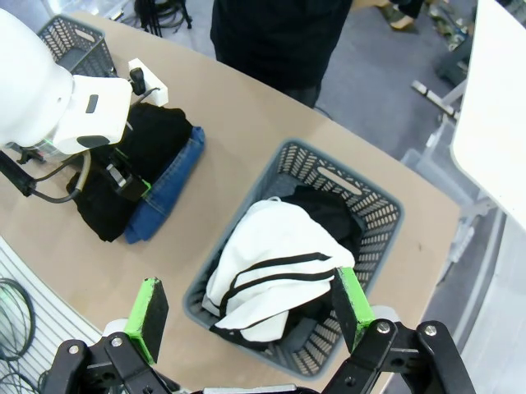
Input: From where the camera stands, is the jeans at 156,207 or the black garment at 278,41 closer? Tell me briefly.
Output: It's the jeans.
Input: Measure how far the basket at 77,47 and the jeans at 156,207 are from each other. Measure in millimeters. Roughly is fine. Tell me briefly.
Output: 525 mm
Input: Which is nearer to us in this shot, the white garment at 274,230 or the basket at 77,47? Tell me briefly.
Output: The white garment is closer.
